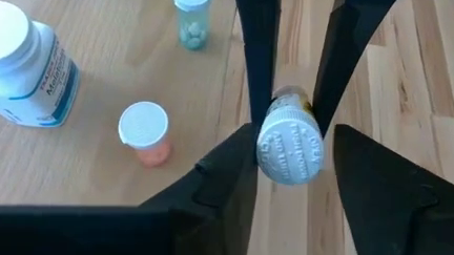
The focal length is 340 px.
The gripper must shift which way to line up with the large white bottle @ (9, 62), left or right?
left
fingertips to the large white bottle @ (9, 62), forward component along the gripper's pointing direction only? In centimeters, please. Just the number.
7.1
